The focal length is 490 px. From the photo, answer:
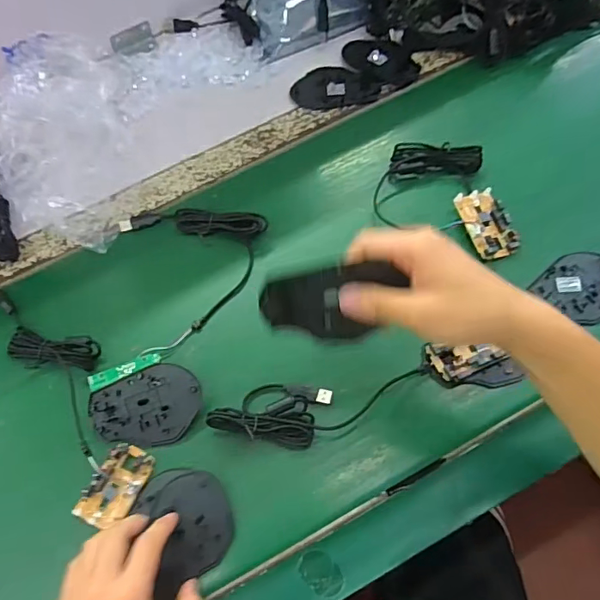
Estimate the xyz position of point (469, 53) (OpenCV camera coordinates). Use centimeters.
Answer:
(21.1, -30.3, 72.4)

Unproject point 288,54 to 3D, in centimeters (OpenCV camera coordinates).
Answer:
(-2.3, -32.5, 75.0)

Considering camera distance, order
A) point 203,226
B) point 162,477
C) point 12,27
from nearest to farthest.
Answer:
point 162,477 → point 203,226 → point 12,27

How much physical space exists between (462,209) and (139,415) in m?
0.409

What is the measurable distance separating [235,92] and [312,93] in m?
0.102

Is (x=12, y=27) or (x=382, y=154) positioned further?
(x=12, y=27)

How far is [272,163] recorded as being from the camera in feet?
2.097

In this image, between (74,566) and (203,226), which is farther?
(203,226)

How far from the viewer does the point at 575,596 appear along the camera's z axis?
43.67 inches

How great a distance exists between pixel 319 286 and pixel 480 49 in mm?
496

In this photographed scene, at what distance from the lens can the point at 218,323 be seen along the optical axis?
517mm

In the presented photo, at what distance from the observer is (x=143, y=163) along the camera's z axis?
632mm

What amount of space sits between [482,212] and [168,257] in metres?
0.352

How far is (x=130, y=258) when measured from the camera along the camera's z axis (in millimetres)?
559

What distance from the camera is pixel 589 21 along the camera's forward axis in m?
0.762

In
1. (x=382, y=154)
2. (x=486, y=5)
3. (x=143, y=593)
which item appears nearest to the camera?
(x=143, y=593)

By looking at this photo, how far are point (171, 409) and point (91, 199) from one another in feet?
0.973

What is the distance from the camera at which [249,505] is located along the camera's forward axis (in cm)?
47.5

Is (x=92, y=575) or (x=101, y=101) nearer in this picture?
(x=92, y=575)

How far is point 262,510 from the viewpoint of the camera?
0.477 meters

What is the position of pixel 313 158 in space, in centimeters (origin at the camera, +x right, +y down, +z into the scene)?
(1.1, -16.3, 64.4)

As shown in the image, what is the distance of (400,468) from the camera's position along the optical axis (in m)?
0.445

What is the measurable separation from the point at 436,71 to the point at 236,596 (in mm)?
678
